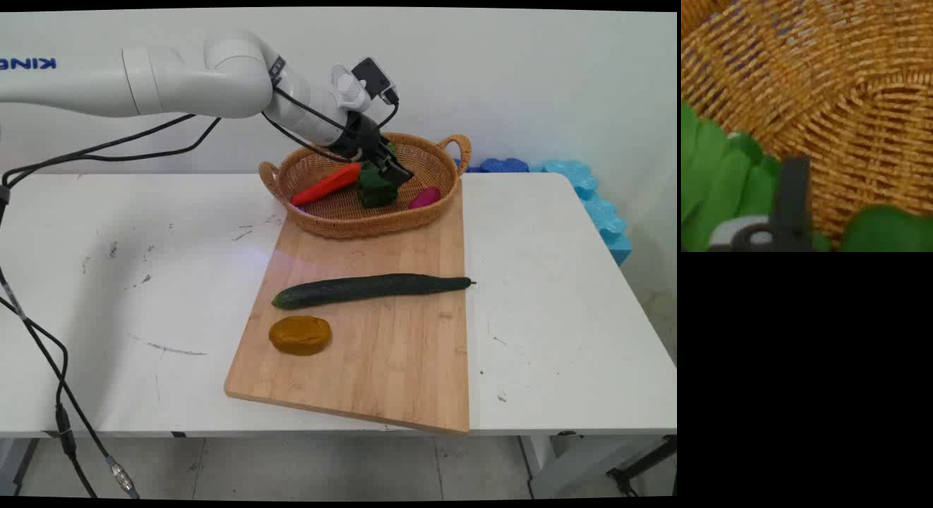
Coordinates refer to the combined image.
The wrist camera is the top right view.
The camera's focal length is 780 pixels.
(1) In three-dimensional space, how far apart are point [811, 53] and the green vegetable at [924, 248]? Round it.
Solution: They're about 13cm apart.
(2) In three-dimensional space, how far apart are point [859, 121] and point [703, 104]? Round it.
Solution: They're about 7cm apart.
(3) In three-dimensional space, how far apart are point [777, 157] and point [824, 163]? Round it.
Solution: They're about 2cm apart.
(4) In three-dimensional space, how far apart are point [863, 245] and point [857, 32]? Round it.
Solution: They're about 12cm apart.
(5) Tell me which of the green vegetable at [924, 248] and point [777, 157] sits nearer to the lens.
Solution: The green vegetable at [924, 248] is closer.
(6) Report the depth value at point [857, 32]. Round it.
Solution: Estimated at 34cm.
